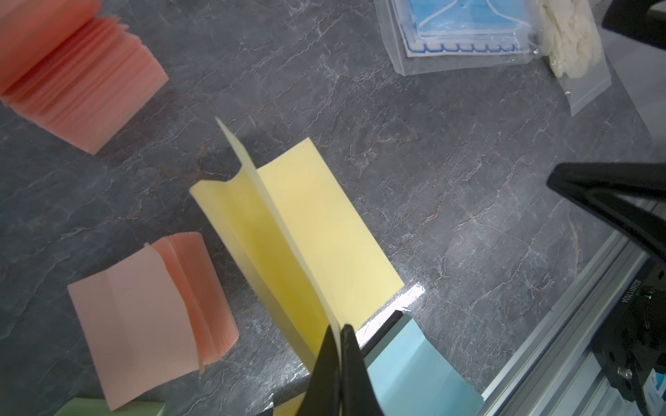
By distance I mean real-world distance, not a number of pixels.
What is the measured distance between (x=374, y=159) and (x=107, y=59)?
201 millimetres

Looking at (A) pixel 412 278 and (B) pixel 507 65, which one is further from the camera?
(B) pixel 507 65

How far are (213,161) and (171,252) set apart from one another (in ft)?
0.253

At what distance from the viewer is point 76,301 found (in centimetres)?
14.0

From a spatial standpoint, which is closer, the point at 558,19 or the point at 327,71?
the point at 327,71

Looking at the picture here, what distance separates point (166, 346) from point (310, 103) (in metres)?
0.199

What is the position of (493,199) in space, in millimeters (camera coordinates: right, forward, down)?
(172, 257, -7)

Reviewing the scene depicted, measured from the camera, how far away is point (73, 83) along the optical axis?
136 millimetres

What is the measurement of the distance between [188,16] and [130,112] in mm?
93

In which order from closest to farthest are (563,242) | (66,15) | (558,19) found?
(66,15), (563,242), (558,19)

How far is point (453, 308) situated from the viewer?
0.223m

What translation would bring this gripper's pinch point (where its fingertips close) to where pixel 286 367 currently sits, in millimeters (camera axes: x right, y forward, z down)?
(-39, 81, 65)

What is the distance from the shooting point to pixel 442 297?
222 millimetres

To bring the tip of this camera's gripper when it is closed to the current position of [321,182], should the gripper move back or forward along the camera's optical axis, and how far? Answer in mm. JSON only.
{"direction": "forward", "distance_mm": 67}

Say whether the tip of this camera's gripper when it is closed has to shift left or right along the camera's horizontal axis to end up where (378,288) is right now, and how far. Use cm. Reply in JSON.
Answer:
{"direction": "right", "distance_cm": 2.7}

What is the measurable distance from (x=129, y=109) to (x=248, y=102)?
0.083 metres

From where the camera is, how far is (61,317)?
5.76 inches

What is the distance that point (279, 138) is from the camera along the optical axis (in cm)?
20.2

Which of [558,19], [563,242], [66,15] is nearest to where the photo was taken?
[66,15]

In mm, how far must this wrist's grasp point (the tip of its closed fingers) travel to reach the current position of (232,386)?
124

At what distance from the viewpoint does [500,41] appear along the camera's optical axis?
285mm

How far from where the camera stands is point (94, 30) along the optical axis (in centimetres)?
14.2

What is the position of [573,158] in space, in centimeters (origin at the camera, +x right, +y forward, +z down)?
(31.0, 30.6, -5.8)

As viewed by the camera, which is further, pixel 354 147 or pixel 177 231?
pixel 354 147

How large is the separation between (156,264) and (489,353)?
0.942 ft

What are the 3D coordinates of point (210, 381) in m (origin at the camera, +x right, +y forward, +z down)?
(-0.089, 0.162, 0.115)

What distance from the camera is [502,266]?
0.247m
